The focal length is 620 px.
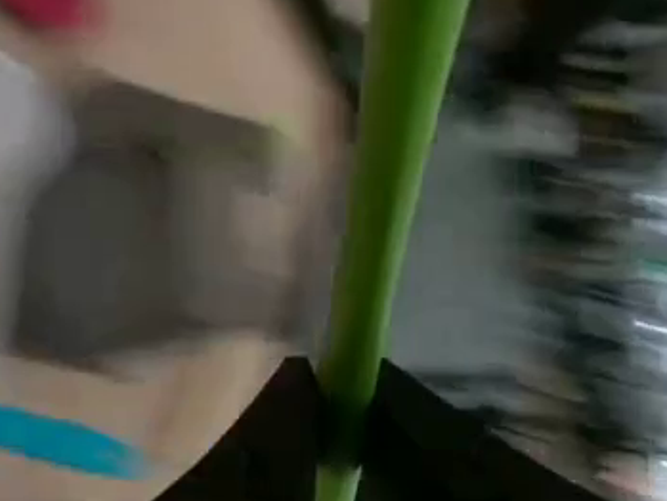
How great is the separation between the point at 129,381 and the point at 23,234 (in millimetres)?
121

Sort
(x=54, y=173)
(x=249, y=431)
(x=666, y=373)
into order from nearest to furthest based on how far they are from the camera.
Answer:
1. (x=249, y=431)
2. (x=54, y=173)
3. (x=666, y=373)

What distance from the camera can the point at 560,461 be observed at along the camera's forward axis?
290.2 cm

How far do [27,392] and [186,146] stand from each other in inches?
7.97

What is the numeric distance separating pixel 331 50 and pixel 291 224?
0.23 meters

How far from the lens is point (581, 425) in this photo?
3042mm

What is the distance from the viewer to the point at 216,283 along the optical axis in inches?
17.06

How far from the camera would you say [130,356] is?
38.5 cm

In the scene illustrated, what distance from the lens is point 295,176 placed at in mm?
636

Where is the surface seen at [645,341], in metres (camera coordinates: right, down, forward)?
(1.540, 0.457, 3.211)

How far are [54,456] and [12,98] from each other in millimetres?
196

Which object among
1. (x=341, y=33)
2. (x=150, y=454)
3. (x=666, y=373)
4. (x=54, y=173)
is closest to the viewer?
(x=54, y=173)

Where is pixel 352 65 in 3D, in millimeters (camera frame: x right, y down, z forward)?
(20, -217, 745)

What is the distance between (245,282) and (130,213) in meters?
0.09

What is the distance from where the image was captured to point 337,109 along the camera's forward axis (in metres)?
0.74

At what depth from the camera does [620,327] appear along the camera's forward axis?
3.24m

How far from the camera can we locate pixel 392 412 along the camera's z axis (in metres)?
0.08

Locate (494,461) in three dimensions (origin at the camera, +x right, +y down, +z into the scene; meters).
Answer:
(0.017, 0.023, 0.068)

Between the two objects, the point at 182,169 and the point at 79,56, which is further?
the point at 182,169

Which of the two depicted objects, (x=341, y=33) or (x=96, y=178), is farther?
(x=341, y=33)

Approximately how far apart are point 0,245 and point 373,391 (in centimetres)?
27.8

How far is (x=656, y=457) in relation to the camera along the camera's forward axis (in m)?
3.14

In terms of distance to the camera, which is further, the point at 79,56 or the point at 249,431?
the point at 79,56
